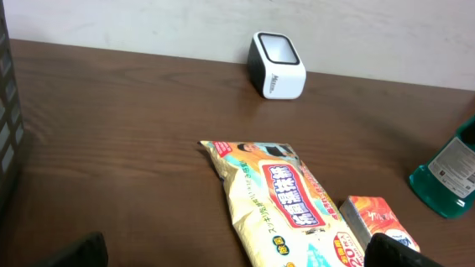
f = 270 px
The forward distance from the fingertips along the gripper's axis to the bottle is 221 mm.
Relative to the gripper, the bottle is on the right.
